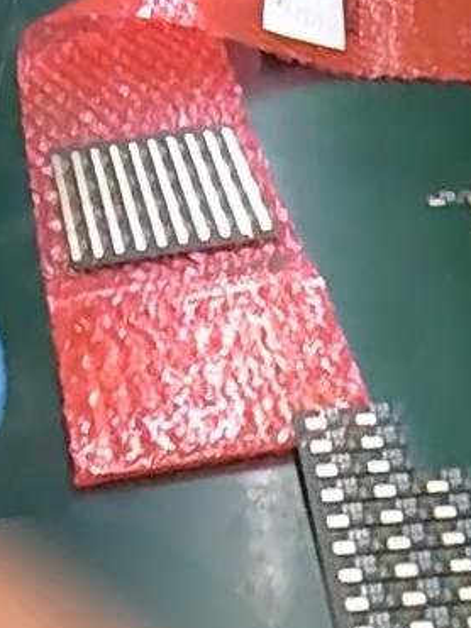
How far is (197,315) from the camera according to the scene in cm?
40.9

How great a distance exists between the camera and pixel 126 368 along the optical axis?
1.269 feet

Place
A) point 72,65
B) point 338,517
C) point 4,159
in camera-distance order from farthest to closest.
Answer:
1. point 72,65
2. point 4,159
3. point 338,517

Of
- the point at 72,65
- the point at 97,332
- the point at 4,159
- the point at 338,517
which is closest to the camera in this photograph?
the point at 338,517

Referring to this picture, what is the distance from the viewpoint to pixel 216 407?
37.7 centimetres

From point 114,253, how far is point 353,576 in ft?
0.603

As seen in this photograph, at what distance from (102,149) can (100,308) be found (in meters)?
0.116

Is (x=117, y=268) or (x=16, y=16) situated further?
(x=16, y=16)

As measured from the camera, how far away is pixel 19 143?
0.489 meters

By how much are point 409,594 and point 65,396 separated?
14.8cm

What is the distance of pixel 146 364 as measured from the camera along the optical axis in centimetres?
38.9

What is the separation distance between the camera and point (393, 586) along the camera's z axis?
337mm

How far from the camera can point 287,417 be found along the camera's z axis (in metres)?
0.375

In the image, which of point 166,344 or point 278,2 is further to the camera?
point 278,2

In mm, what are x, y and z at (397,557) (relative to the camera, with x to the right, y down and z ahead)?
(56, 85, 343)

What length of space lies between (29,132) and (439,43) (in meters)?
0.247

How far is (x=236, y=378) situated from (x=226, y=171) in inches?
5.24

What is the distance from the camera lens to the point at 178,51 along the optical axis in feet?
1.802

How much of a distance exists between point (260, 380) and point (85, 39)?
0.891 ft

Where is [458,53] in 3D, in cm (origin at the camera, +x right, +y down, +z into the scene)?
(12.8, -15.1, 55.6)

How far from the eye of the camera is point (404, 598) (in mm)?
335

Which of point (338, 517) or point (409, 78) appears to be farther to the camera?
point (409, 78)

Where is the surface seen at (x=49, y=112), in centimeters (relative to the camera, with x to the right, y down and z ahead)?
(-10.1, -11.0, 50.7)
